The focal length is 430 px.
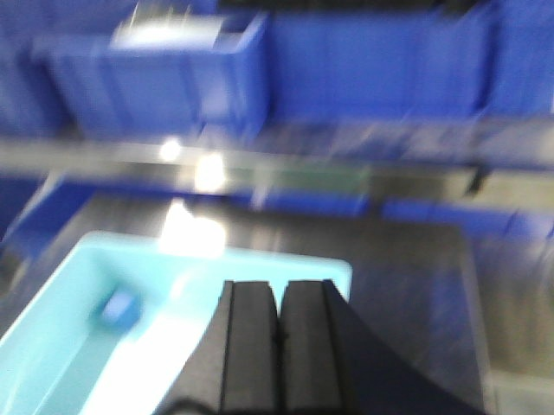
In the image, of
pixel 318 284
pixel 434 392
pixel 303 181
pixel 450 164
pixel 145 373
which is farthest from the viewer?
pixel 303 181

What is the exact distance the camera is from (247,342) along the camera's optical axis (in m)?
0.089

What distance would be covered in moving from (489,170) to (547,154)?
79mm

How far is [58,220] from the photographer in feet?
3.857

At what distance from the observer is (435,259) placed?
553 millimetres

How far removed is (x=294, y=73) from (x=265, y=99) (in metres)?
0.068

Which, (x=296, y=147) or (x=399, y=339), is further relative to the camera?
(x=296, y=147)

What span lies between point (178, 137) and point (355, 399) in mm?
669

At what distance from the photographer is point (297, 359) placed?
84mm

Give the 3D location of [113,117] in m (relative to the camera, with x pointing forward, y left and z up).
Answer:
(0.731, 0.276, 0.130)

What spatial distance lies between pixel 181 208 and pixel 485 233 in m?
0.817

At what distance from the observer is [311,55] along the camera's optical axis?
2.249 feet

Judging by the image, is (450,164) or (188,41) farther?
(188,41)

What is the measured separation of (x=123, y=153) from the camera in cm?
68.9

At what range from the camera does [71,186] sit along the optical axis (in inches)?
47.91

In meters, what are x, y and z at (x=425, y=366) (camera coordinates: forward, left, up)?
(0.452, -0.157, -0.182)

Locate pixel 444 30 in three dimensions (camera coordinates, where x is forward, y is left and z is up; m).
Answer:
(0.629, -0.245, 0.238)

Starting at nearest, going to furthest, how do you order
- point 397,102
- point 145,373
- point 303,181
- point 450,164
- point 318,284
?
point 318,284 → point 145,373 → point 450,164 → point 303,181 → point 397,102

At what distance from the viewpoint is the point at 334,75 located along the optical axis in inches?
27.46

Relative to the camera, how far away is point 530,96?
664 millimetres

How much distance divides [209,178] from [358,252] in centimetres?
25.0

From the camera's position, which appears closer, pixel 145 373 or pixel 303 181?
pixel 145 373

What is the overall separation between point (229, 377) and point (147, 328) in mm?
473
